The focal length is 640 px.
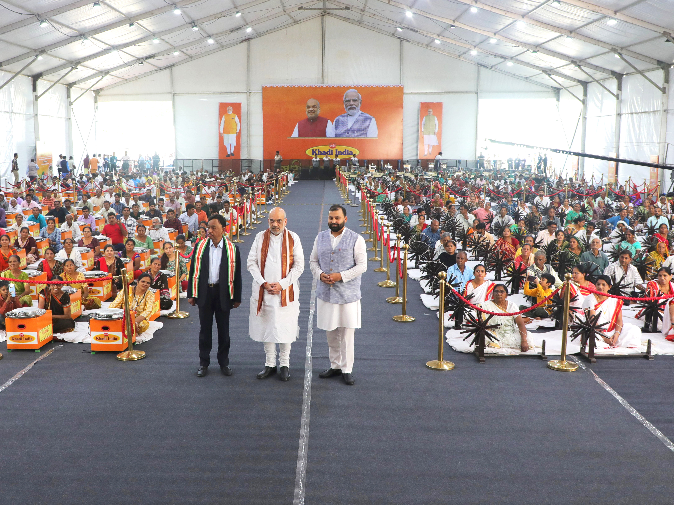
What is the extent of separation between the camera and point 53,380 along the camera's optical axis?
574cm

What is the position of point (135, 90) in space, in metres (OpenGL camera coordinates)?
(-12.02, 9.66, -37.33)

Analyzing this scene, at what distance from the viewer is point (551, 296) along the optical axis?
6.90 meters

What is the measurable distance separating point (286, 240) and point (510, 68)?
3357cm

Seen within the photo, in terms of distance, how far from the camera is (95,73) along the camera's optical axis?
32443mm

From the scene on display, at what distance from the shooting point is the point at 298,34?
120 feet

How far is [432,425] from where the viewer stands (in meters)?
4.94

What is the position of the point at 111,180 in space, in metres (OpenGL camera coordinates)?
(-9.36, 2.99, -25.89)

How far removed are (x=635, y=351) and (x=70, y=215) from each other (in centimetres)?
983

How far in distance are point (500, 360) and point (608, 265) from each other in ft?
12.1

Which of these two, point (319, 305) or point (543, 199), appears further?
point (543, 199)

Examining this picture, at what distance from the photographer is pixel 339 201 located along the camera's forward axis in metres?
25.7

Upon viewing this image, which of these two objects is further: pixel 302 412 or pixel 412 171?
pixel 412 171

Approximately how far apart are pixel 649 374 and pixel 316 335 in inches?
132

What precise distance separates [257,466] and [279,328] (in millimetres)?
1518

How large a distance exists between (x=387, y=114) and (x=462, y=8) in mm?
13919

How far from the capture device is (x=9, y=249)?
954cm

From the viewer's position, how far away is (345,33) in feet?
120

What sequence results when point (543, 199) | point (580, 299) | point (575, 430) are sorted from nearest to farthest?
point (575, 430), point (580, 299), point (543, 199)

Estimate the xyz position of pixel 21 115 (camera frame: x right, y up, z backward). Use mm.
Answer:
(-14151, 6179, -27768)

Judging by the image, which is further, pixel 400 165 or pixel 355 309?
pixel 400 165

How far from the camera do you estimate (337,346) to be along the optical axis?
19.3ft

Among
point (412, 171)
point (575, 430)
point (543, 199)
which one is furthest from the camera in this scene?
point (412, 171)
